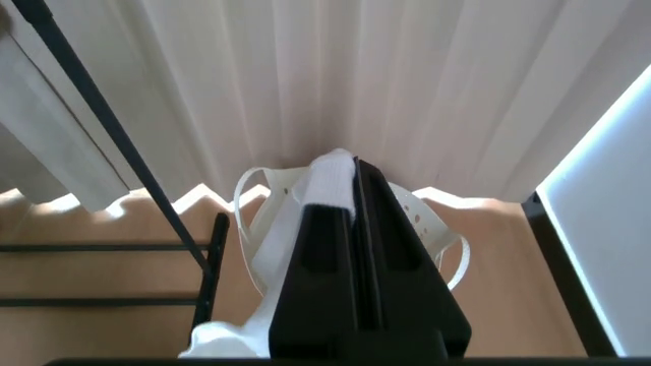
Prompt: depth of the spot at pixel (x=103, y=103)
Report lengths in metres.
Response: 0.481m

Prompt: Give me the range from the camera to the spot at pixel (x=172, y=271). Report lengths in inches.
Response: 38.2in

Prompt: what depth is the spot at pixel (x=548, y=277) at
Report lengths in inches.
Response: 38.5in

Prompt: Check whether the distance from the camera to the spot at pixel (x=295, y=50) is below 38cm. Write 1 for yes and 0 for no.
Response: 0

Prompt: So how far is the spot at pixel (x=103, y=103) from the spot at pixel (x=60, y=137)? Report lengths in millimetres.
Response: 512mm

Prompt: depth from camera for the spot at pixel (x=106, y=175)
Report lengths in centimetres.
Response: 99.8cm

